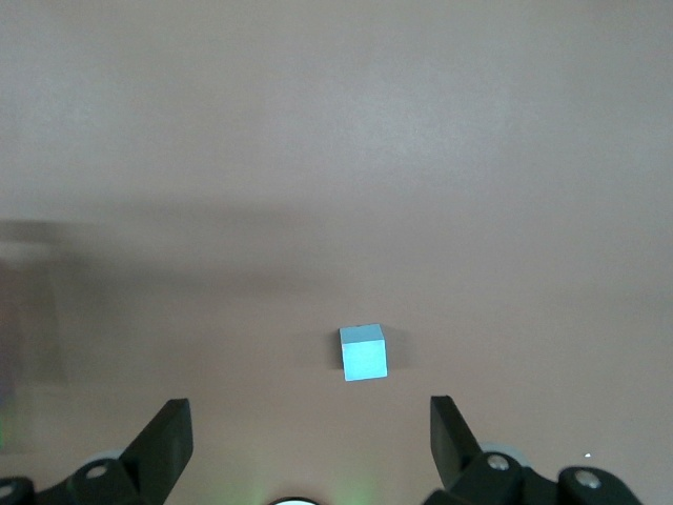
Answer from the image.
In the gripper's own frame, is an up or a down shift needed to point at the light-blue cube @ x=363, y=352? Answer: down
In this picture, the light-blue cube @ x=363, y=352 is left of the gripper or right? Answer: right
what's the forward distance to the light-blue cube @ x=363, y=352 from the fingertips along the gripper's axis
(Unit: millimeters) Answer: 409 millimeters
